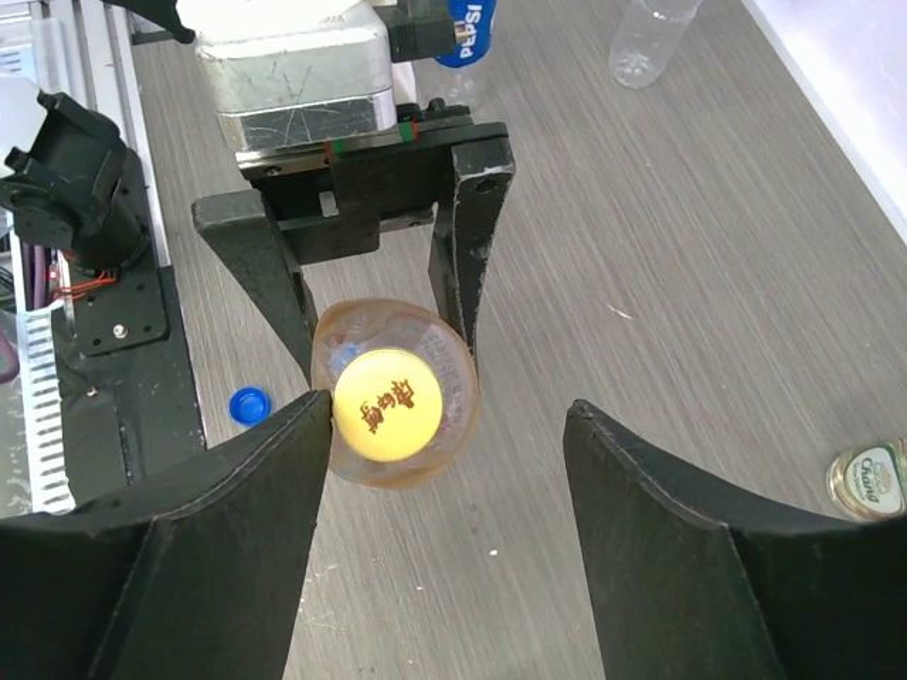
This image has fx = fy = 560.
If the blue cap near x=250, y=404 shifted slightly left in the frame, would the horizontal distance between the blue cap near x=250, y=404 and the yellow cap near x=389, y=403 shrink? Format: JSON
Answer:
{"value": "no"}
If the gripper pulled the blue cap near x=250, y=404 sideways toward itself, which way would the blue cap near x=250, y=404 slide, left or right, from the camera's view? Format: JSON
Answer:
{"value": "right"}
